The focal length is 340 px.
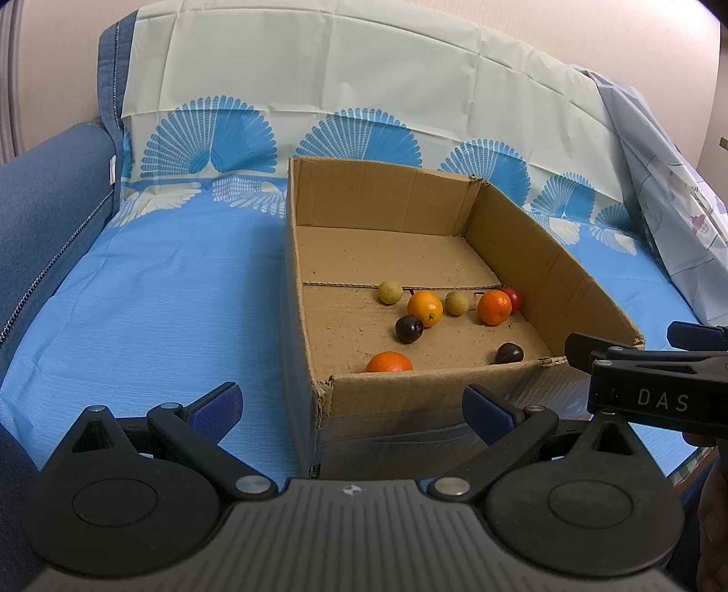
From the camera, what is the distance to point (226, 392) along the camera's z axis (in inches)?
5.01

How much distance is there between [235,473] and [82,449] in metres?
0.049

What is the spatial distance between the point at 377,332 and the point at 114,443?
10.89 inches

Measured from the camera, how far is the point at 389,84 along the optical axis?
564 mm

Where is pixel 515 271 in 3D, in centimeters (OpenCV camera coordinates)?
(20.4, -4.1, 39.4)

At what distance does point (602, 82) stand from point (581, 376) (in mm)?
996

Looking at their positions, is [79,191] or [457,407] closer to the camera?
[457,407]

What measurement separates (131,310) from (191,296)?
0.077 metres

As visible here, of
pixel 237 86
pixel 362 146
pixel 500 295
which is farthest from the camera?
pixel 362 146

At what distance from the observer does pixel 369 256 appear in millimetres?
427

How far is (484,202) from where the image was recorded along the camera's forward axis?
453 millimetres

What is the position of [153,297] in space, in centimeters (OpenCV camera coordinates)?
(-23.8, -0.9, 35.0)

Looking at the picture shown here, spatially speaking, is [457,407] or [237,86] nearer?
[457,407]

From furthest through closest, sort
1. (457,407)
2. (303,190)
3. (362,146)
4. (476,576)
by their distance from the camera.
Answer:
1. (362,146)
2. (303,190)
3. (457,407)
4. (476,576)

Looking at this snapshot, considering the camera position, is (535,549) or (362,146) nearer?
(535,549)

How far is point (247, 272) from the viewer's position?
0.413 meters

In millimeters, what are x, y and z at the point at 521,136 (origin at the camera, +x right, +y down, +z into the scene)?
(394, -397, 661)

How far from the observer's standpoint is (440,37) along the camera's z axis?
52.7cm

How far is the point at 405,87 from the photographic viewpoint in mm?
573

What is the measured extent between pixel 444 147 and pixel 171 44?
0.602m

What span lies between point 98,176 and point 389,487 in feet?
2.049

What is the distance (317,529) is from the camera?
4.8 cm

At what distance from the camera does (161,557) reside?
35 mm
